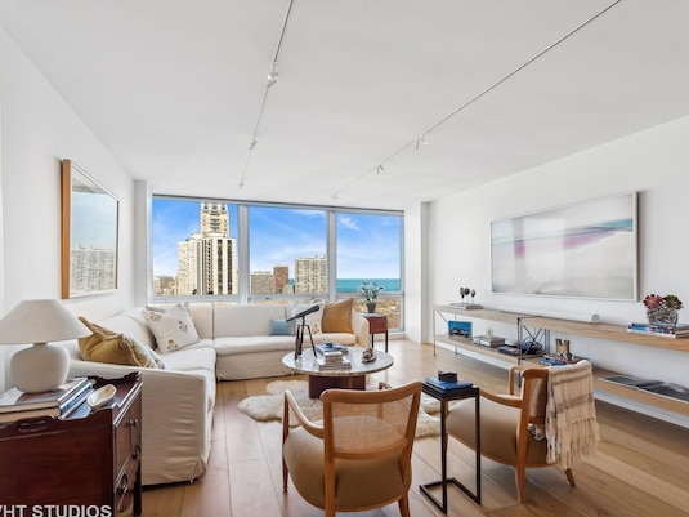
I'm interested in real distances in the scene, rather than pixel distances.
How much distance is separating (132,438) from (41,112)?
198cm

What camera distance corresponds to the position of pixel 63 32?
6.20 feet

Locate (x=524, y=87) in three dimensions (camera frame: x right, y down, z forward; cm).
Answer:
(118, -112, 250)

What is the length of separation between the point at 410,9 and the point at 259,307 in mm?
4124

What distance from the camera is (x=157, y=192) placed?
5.50 meters

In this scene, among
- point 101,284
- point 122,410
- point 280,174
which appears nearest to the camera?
point 122,410

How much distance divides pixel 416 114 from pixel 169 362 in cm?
297

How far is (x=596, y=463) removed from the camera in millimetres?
2446

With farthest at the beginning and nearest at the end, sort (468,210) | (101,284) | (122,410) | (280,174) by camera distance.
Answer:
(468,210), (280,174), (101,284), (122,410)

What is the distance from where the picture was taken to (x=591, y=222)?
3.66 meters

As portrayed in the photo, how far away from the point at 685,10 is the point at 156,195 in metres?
5.80

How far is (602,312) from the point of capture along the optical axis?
3608 millimetres

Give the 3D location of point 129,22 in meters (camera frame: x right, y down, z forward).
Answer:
(-1.04, -1.14, 1.82)

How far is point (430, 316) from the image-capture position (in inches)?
252

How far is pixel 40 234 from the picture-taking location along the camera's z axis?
2215mm

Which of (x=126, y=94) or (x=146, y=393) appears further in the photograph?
(x=126, y=94)

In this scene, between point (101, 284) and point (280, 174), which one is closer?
point (101, 284)

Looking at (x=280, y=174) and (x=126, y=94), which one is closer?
(x=126, y=94)

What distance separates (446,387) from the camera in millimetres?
1955

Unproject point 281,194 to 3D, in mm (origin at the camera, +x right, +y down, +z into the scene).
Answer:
(-938, -953, 5592)

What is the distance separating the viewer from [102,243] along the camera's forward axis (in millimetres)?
3292

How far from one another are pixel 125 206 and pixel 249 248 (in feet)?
6.82

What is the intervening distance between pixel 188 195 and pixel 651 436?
5.94m
